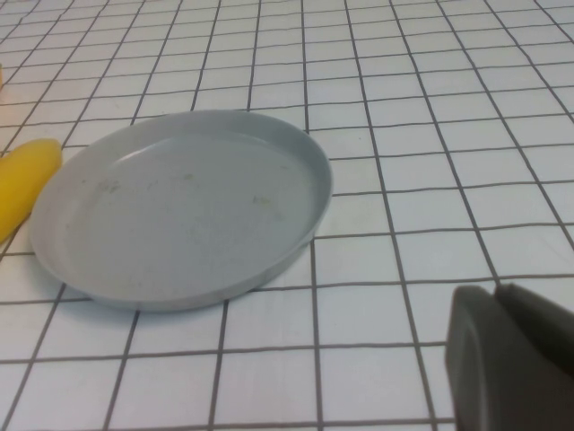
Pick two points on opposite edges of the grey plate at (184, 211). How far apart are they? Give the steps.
Actual size: about 17.8 cm
Opposite edges: (30, 242), (332, 181)
Size in the image = sqrt((332 - 30)^2 + (242 - 181)^2) = 308 px
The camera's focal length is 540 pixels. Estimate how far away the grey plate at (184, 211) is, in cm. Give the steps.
Distance from the camera = focal length * actual size / size in the image = 540 * 17.8 / 308 = 31.2 cm
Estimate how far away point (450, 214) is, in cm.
31.9
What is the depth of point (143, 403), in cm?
24.2
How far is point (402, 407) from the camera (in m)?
0.23
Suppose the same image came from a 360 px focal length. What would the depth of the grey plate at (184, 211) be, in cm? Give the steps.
Distance from the camera = focal length * actual size / size in the image = 360 * 17.8 / 308 = 20.8 cm
